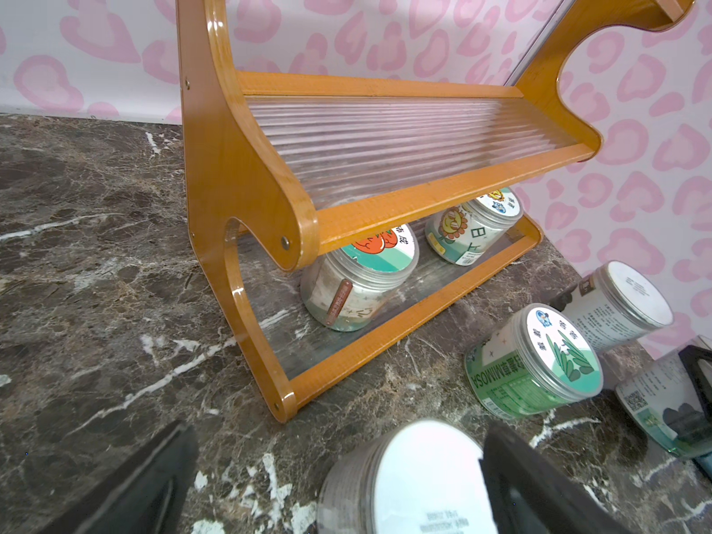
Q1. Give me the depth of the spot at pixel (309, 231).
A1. Relative to the camera, the spot at pixel (309, 231) sits at a depth of 5.1 in.

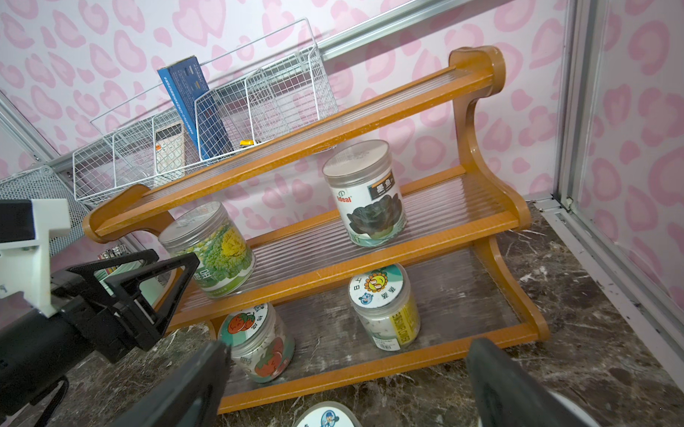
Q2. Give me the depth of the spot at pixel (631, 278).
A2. Relative to the camera, the spot at pixel (631, 278) sits at a depth of 14.3 in.

